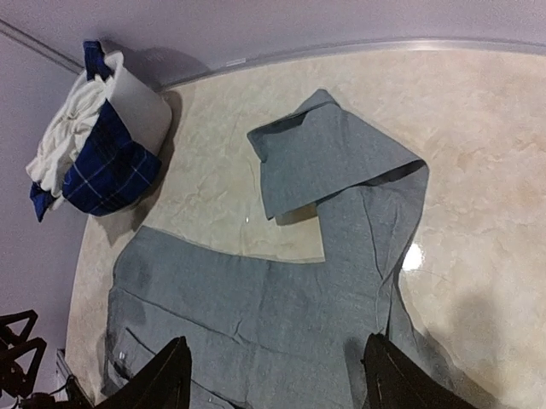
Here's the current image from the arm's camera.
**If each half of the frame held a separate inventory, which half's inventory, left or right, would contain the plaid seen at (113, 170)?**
left

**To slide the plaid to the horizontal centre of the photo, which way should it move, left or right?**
right

